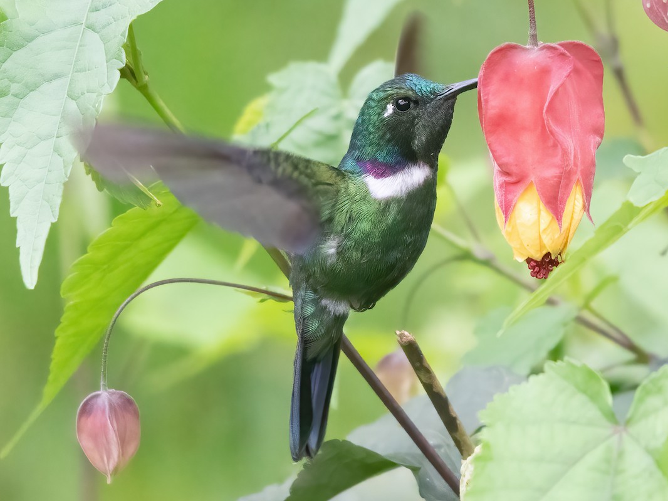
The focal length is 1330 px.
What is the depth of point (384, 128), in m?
0.279
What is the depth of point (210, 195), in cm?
23.3
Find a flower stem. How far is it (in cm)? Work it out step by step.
Location: (165, 283)
Edges: (105, 335), (284, 293)
Apparent span = sqrt((284 - 105)^2 + (335 - 293)^2) = 184 px
Actual span ≈ 3.5 cm
Depth = focal length * actual span / apparent span = 1330 * 3.5 / 184 = 25.3 cm
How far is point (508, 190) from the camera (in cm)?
23.0
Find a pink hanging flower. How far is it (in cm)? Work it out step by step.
Location: (542, 143)
Edges: (541, 276), (542, 44)
Apparent span = sqrt((542 - 541)^2 + (276 - 44)^2) = 232 px
Actual span ≈ 4.0 cm
Depth = focal length * actual span / apparent span = 1330 * 4.0 / 232 = 22.9 cm
